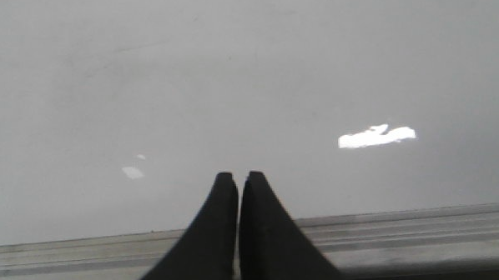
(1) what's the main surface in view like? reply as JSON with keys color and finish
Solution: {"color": "pale grey-white", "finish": "smooth, slightly glossy"}
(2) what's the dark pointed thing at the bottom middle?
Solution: It looks like the robot's own gripper fingers.
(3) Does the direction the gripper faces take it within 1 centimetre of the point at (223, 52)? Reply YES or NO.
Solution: NO.
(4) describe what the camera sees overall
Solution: A plain, pale grey-white surface fills most of the view, with a bright glare spot on the right and a fainter one on the left. Dark gripper fingers poke up from the bottom edge, in front of a horizontal strip or ledge that runs along the bottom of the surface.
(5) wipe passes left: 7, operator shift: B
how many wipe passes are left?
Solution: 7 passes
